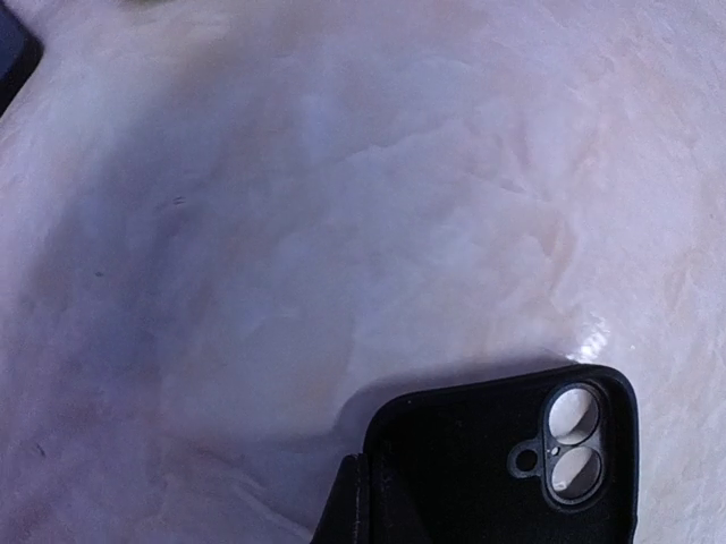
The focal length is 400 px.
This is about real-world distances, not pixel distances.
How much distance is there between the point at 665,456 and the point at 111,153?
0.711 feet

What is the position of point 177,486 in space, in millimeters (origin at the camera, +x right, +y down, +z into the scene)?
(-58, 66, 103)

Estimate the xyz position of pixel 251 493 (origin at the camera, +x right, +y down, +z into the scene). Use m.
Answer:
(-0.033, 0.065, 0.102)

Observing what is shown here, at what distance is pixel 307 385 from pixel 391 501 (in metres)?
0.043

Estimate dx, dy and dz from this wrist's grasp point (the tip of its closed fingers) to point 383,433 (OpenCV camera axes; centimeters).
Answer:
(0.4, -1.0, 0.2)

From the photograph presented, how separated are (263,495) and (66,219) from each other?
0.373 ft

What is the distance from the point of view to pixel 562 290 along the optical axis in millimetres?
107

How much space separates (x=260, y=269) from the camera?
0.360 ft

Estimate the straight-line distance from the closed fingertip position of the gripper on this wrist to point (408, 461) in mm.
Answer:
10

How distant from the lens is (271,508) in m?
0.102

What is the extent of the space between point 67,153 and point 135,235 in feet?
0.168

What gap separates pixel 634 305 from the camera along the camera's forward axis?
106 mm

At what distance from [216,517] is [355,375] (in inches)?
2.52

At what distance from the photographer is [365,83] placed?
11.6 cm

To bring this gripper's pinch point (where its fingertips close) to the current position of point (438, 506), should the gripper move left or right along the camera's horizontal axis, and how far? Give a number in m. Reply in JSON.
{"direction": "right", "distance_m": 0.018}

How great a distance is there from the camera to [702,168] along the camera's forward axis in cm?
11.0

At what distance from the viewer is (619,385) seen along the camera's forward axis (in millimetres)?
96

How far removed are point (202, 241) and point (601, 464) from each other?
0.135 metres

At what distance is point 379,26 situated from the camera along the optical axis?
11.8 cm

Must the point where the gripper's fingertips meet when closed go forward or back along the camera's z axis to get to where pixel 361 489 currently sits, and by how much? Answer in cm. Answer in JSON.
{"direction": "back", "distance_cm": 1.8}

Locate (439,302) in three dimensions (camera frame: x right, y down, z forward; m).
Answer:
(0.020, 0.008, 0.107)

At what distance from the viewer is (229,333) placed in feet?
0.353
